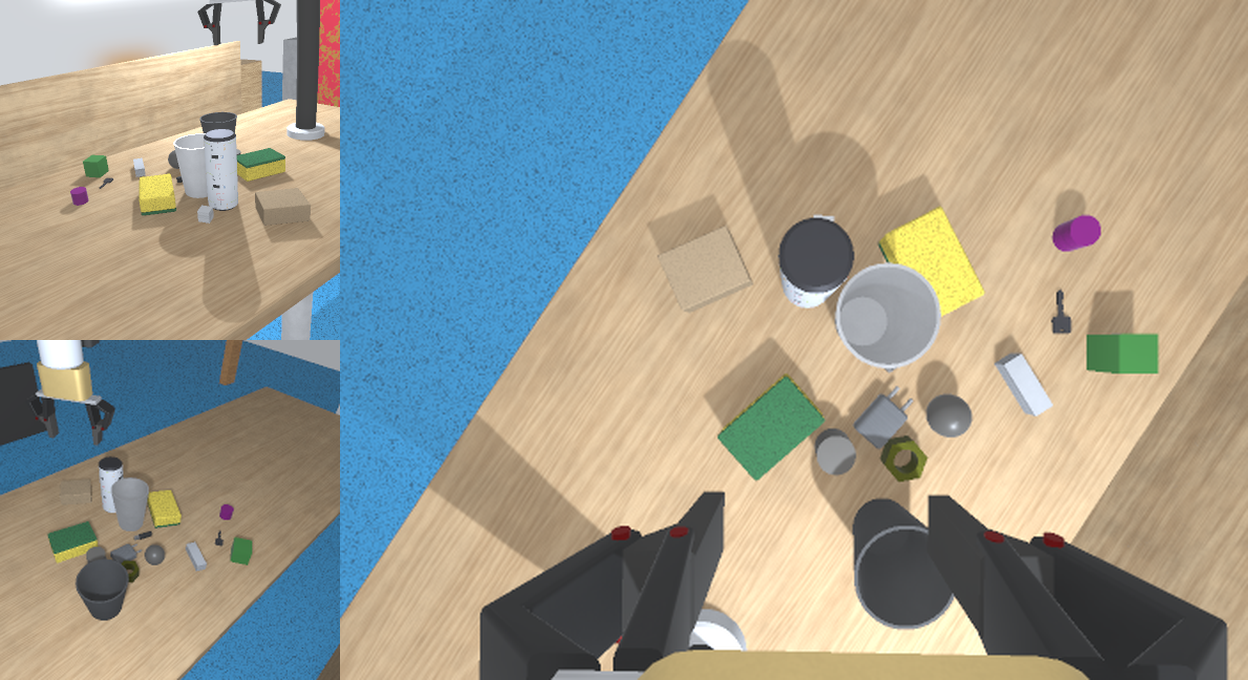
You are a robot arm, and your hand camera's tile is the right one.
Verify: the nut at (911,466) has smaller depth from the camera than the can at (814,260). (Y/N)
N.

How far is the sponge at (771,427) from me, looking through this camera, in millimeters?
350 millimeters.

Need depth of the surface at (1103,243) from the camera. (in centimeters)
38.8 centimeters.

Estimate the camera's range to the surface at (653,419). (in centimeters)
38.4 centimeters.

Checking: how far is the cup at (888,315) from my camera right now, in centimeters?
37.6 centimeters.

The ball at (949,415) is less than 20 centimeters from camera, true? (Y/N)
N.

